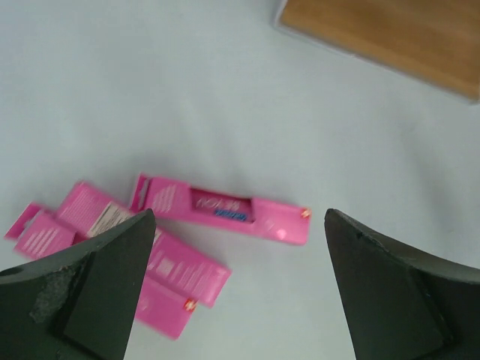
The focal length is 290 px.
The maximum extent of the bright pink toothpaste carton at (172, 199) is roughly 7 inches.
